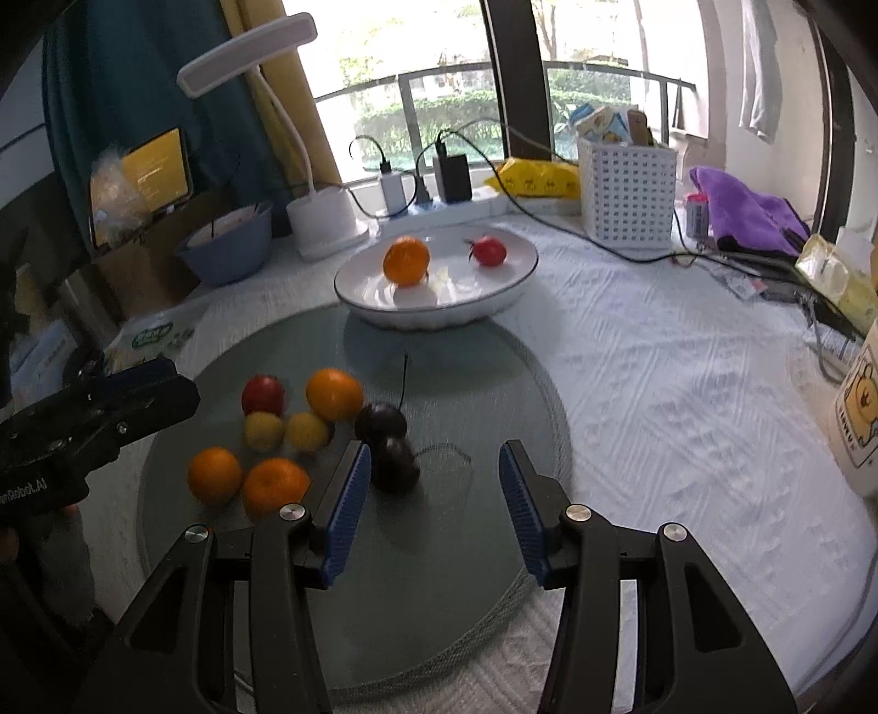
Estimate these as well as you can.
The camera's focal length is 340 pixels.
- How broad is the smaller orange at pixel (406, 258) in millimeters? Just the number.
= 39
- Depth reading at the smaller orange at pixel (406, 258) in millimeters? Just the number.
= 276
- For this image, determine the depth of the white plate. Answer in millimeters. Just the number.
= 292
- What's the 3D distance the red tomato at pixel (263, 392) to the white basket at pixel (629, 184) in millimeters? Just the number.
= 365
